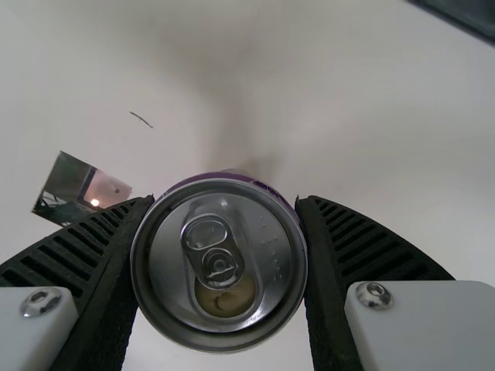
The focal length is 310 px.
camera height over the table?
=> 25.8 cm
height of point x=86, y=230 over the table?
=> 16.7 cm
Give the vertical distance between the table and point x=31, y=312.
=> 19.9 cm
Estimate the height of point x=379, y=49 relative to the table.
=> 0.0 cm
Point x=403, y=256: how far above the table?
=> 17.9 cm
